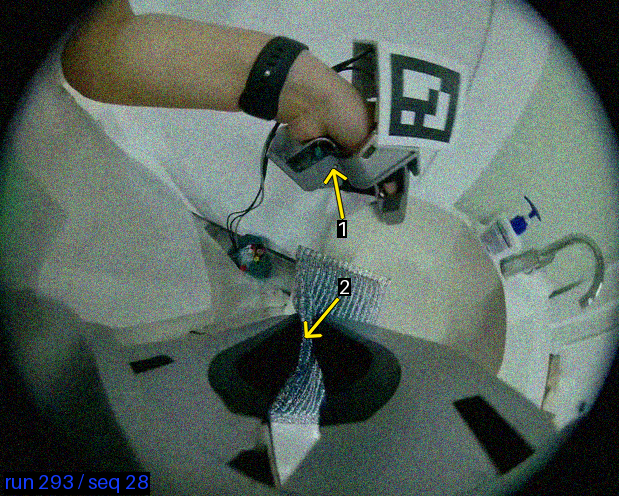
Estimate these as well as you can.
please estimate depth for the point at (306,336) roughly 10.0 cm
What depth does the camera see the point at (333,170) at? roughly 13.8 cm
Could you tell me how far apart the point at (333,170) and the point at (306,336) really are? roughly 15.3 cm
